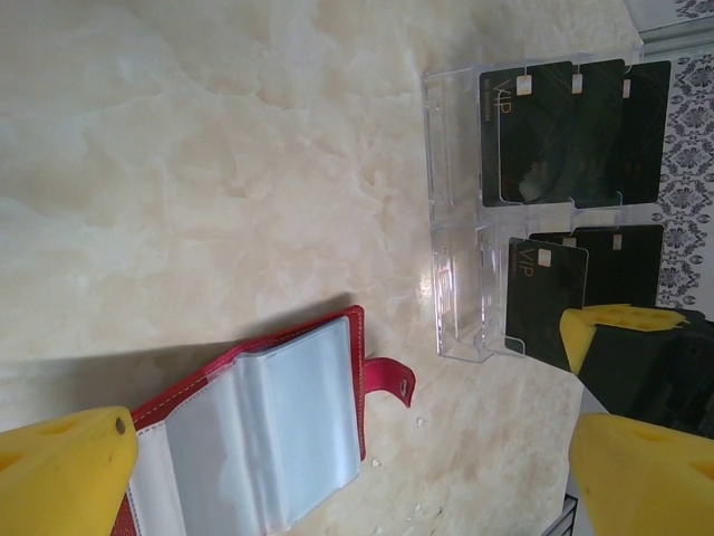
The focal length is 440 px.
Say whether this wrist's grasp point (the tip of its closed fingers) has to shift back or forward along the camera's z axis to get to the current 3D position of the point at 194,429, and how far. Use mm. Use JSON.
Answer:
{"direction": "forward", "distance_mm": 85}

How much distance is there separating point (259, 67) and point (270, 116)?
21 mm

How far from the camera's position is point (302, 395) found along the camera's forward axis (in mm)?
218

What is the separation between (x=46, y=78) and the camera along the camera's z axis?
13.7 cm

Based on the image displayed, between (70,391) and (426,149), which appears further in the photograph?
(426,149)

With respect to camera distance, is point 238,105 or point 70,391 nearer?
point 70,391

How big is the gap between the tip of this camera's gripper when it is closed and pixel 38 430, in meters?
0.059

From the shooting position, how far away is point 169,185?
17.0cm

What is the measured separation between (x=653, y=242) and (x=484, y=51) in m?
0.178

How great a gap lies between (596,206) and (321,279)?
18.1cm

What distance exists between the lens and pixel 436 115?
0.947ft

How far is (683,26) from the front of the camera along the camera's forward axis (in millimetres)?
634

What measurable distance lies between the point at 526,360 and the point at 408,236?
258 millimetres

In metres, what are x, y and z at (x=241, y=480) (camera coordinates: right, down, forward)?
(-0.049, 0.095, 0.198)

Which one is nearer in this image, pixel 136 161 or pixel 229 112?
pixel 136 161

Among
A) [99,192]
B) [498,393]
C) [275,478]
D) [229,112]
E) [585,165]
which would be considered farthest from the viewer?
[498,393]

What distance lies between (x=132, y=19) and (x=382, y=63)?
0.136 m

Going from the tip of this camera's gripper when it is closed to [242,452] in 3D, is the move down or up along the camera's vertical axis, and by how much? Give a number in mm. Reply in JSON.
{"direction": "down", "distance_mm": 48}

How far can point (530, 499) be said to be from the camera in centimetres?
53.2

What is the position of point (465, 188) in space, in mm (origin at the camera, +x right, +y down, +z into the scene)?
(85, -61, 322)

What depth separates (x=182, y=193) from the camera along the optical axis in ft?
0.570

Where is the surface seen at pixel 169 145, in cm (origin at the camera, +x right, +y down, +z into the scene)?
(-6.9, -4.8, 16.7)

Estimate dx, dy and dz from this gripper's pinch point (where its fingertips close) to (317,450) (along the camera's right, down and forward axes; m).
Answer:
(-0.018, 0.059, 0.134)

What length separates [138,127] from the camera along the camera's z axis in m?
0.159

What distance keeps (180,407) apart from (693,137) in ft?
2.564

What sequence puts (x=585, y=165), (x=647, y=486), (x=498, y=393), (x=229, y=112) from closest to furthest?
(x=647, y=486) < (x=229, y=112) < (x=585, y=165) < (x=498, y=393)

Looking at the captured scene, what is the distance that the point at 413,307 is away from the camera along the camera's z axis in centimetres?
29.9
